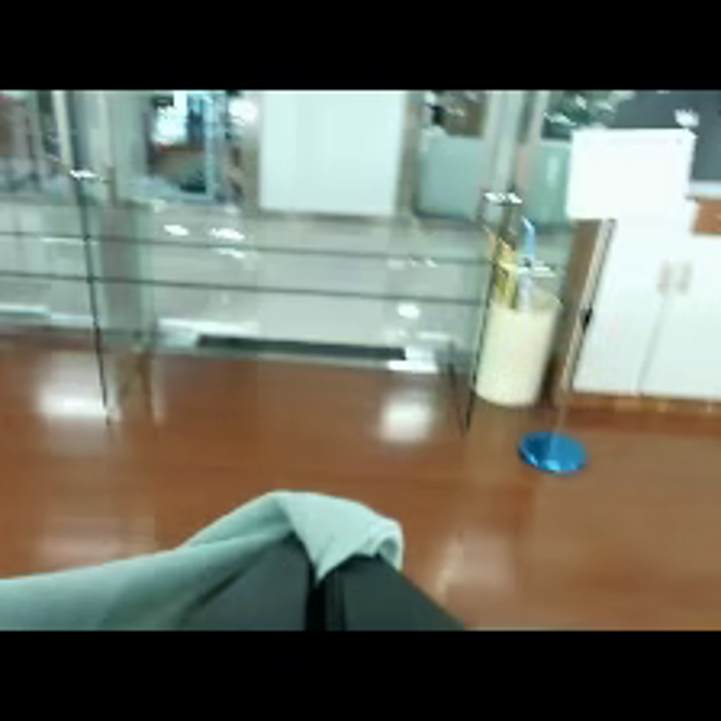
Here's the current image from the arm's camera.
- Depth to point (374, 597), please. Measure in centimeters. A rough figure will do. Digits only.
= 14
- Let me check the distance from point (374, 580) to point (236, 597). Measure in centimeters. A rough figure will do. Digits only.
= 3
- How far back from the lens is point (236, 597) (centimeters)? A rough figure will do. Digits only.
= 14
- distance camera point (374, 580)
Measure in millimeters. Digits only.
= 153
